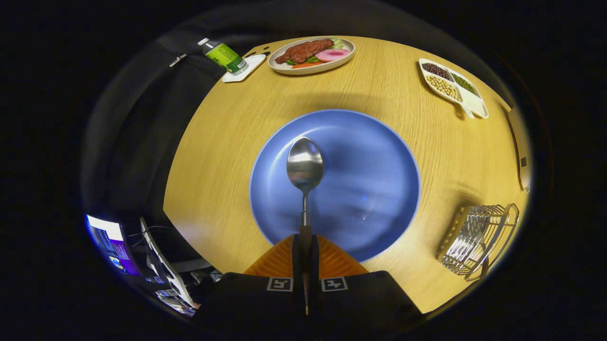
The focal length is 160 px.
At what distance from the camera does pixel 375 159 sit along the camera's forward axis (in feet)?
0.56

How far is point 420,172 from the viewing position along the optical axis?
15.4 cm

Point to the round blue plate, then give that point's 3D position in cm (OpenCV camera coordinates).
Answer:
(379, 157), at (8.5, -2.7, 16.9)

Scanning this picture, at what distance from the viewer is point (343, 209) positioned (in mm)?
170

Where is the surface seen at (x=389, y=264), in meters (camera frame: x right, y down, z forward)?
(0.101, 0.123, 0.141)

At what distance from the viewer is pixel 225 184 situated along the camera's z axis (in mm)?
236

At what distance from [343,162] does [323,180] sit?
35 millimetres

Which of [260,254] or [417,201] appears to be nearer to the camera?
[417,201]

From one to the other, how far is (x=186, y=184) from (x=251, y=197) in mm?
230

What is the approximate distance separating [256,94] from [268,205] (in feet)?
0.85

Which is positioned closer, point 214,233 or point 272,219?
point 272,219

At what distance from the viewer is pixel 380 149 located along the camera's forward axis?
0.17 metres

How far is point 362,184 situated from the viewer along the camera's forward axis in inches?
6.68

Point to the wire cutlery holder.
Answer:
[479, 238]

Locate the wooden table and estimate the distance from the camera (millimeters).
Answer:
[227, 157], 248 millimeters

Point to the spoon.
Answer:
[305, 166]

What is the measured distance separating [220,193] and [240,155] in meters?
0.08

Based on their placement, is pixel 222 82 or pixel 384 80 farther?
pixel 222 82

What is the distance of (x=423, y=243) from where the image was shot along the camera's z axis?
133 millimetres

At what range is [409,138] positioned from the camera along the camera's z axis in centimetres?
16.6

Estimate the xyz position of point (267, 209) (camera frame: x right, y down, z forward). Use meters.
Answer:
(-0.051, 0.047, 0.190)
